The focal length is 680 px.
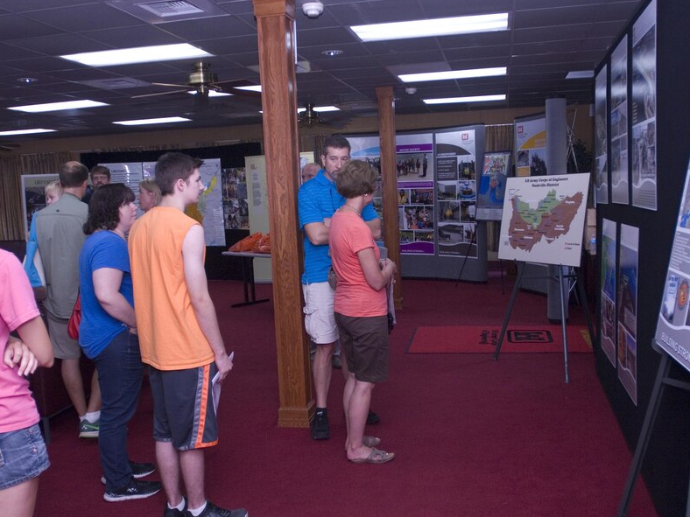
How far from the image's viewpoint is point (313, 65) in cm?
730

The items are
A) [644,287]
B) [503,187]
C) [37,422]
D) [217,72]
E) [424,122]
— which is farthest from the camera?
[424,122]

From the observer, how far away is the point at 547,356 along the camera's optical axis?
5.47 m

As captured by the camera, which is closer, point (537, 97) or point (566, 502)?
point (566, 502)

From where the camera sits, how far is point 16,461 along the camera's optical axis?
5.63ft

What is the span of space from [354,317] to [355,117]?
387 inches

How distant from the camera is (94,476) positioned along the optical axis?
3.44 metres

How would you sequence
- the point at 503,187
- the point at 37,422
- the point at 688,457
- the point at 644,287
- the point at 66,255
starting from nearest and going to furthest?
1. the point at 37,422
2. the point at 688,457
3. the point at 644,287
4. the point at 66,255
5. the point at 503,187

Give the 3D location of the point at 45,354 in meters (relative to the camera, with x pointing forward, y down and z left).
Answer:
(1.79, 0.25, 0.79)

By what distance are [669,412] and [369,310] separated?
1334mm

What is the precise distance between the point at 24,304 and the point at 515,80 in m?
8.07

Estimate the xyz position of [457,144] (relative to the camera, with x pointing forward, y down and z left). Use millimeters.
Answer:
(9942, -1651, -1636)

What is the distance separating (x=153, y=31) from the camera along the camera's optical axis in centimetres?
566

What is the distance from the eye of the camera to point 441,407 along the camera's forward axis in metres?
4.31

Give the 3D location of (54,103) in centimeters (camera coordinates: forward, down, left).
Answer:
(935, -211, 395)

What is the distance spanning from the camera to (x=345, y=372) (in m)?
3.61

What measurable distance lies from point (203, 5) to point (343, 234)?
2656 mm

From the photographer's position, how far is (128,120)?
457 inches

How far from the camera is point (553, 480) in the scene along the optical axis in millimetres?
3152

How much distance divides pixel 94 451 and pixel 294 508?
1.42 metres

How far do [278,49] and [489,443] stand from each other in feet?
8.21

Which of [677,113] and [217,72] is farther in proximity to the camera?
[217,72]

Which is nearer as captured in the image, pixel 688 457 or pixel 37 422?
pixel 37 422
